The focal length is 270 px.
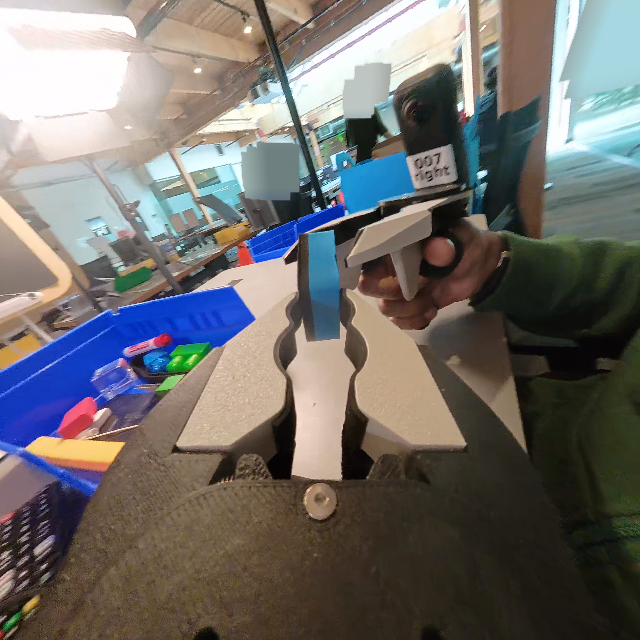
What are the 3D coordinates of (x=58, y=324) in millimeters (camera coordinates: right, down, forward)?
(-1770, 33, 1816)

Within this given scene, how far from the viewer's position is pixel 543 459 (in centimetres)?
18.5

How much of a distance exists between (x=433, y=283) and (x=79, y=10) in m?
0.659

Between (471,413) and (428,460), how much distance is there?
19 mm

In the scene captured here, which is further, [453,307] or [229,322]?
[229,322]

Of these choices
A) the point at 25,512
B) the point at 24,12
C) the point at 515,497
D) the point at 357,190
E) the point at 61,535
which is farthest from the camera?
the point at 357,190

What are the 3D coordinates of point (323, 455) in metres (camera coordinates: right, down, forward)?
(0.003, 0.104, 0.206)

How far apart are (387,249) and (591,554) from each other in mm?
196

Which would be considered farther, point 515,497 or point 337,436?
point 337,436

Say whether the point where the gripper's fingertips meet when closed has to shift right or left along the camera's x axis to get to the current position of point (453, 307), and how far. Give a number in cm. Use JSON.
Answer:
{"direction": "right", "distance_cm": 15.2}

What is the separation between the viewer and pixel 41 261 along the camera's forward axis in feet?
1.595

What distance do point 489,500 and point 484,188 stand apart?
117.9 centimetres

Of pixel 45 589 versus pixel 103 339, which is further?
pixel 103 339

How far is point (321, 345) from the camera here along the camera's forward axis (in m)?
0.333

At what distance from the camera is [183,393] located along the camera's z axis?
0.251ft

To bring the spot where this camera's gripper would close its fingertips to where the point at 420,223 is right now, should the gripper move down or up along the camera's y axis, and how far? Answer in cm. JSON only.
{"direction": "up", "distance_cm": 4.0}

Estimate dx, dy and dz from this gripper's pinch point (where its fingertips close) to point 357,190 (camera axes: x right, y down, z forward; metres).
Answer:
(0.120, -0.403, 0.718)

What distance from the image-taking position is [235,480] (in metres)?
0.057

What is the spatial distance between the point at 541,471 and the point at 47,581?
328 millimetres

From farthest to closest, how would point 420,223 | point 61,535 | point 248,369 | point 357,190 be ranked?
point 357,190 > point 61,535 > point 420,223 > point 248,369

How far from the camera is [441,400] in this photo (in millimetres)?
74

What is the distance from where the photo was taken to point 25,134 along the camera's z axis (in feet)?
10.243

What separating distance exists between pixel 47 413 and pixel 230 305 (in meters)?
0.295

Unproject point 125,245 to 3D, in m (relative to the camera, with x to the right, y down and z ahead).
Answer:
(-2.435, -0.938, 3.367)

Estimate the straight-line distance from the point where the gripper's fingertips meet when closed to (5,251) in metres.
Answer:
0.622

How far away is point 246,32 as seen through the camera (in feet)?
14.108

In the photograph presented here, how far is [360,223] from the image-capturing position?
0.699 ft
